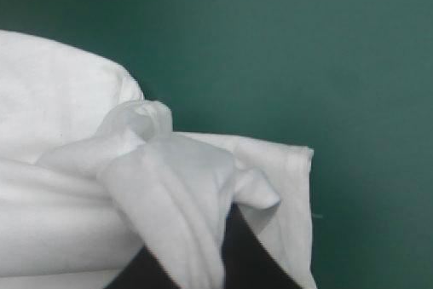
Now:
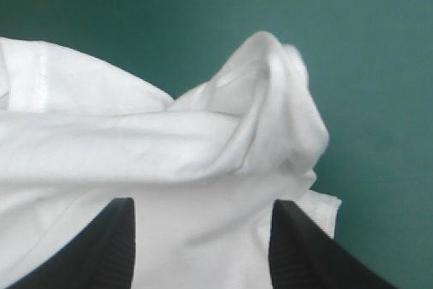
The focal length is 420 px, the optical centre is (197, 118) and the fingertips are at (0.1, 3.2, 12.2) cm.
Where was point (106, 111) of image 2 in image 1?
[58, 92]
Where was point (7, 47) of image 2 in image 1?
out of view
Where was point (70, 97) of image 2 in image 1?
[21, 82]
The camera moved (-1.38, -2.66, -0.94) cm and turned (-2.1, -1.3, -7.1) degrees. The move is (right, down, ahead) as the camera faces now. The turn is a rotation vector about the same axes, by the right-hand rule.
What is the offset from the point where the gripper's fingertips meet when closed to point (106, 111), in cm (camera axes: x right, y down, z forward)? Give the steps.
Match in image 1: (58, 92)
Lens distortion: small
Without the rotation = (58, 92) rotated by (2.1, 1.3, 7.1) degrees = (73, 60)
Shift in y = 60 - 111 = -51 px
Pixels from centre = 60 - 118 = -58 px
Depth = (focal length × move down - pixels from centre × move ahead) / shift = (420 × (-2.66) - (-58) × (-0.94)) / (-51) = (-1117.2 - 54.52) / (-51) = -1171.72 / (-51) = 23.0 cm
Right of the camera = (x - centre x) × depth / focal length = (106 - 197) × 23.0 / 420 = -5.0 cm
Down from the camera = (y - centre y) × depth / focal length = (111 - 118) × 23.0 / 420 = -0.4 cm
From the fingertips = (right, down, depth) - fingertips = (-5.0, -0.4, 23.0) - (0.1, 3.2, 12.2) = (-5.1, -3.6, 10.8) cm
Would the fingertips close on that exact spot? no
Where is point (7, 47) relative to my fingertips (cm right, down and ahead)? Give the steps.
Match in image 1: out of view, so can't triangulate
Estimated depth ≈ 24.3 cm
Right of the camera = (x - centre x) × depth / focal length = (7 - 197) × 24.3 / 420 = -11.0 cm
Down from the camera = (y - centre y) × depth / focal length = (47 - 118) × 24.3 / 420 = -4.1 cm
From the fingertips = (right, down, depth) - fingertips = (-11.0, -4.1, 24.3) - (0.1, 3.2, 12.2) = (-11.1, -7.3, 12.1) cm
Would the fingertips close on that exact spot? no
